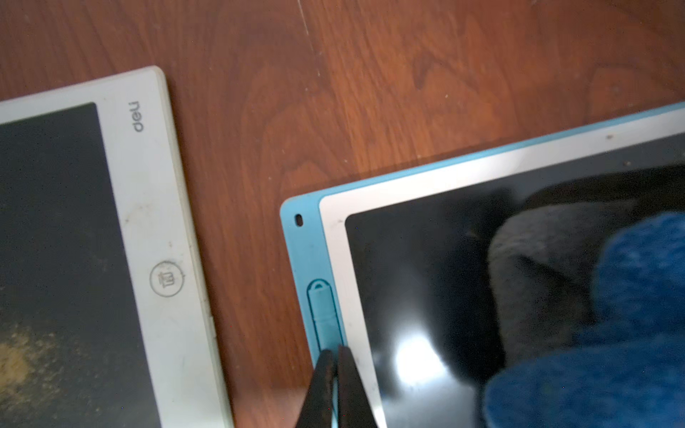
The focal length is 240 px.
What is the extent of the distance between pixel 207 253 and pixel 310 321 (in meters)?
0.05

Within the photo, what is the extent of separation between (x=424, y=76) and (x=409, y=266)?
0.07 metres

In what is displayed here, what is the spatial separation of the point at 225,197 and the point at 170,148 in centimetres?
2.7

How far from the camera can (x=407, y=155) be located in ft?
0.31

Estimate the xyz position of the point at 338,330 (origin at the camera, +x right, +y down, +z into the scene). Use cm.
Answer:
(0.1, 4.1, 9.5)

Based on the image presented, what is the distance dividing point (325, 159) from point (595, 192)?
0.10 meters

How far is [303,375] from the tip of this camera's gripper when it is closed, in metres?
0.02

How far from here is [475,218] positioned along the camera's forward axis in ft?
0.30

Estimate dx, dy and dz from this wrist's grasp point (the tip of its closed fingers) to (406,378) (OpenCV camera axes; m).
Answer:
(0.028, 0.008, 0.001)

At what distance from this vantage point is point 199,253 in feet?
0.32

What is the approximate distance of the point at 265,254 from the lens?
0.10 metres

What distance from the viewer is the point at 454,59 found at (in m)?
0.09

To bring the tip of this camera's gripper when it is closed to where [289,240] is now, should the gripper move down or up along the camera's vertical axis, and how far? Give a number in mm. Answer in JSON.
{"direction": "up", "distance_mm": 43}

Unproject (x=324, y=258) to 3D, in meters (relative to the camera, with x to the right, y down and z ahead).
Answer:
(-0.005, 0.014, 0.094)

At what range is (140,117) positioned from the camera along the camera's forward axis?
0.305 feet

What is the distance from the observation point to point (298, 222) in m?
0.09

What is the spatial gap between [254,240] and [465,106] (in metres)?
0.10

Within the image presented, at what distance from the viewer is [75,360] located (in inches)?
3.78

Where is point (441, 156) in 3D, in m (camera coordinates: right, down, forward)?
(0.041, -0.024, 0.095)

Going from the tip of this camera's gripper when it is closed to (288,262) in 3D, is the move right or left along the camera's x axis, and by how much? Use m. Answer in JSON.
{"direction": "left", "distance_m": 0.020}

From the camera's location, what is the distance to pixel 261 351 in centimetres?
9.8

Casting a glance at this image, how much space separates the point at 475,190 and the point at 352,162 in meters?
0.05
